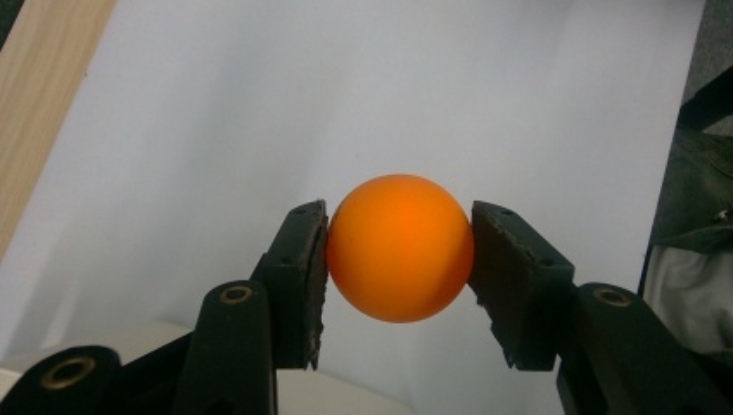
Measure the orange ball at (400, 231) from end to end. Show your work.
Real size: about 3.4 cm
Edges: (400, 175), (400, 320)
Size in the image = 320 - 175 = 145 px
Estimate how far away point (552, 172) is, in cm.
32.0
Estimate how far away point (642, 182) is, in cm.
31.8
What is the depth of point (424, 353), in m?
0.305
